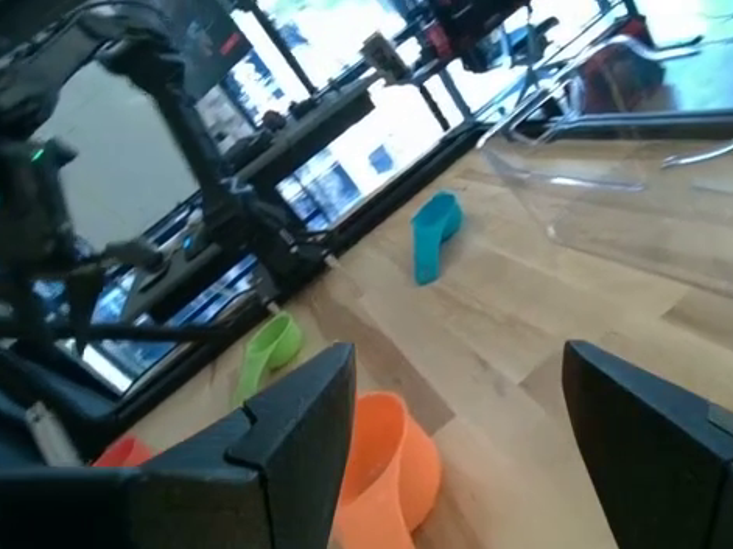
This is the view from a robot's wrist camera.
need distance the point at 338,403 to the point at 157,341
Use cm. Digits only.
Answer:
71.4
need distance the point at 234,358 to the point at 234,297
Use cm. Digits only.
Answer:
20.1
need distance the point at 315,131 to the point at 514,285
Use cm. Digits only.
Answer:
92.3
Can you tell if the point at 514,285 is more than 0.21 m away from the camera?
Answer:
Yes
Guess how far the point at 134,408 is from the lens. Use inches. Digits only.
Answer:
30.0
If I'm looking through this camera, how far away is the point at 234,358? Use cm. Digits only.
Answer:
71.9
